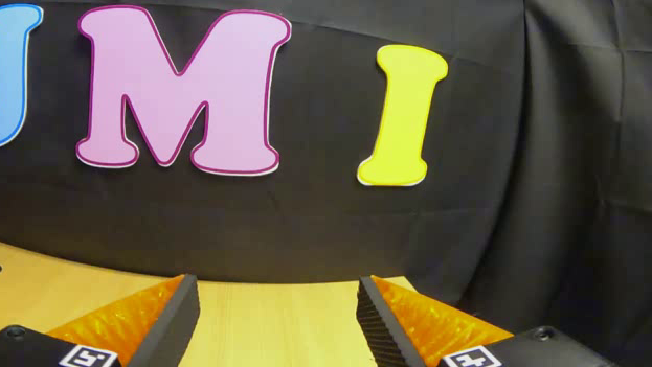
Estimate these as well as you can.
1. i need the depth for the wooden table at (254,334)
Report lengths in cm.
Depth: 56.0 centimeters.
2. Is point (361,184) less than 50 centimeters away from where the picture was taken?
Nope.
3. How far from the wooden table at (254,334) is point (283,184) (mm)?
I get 328 millimeters.
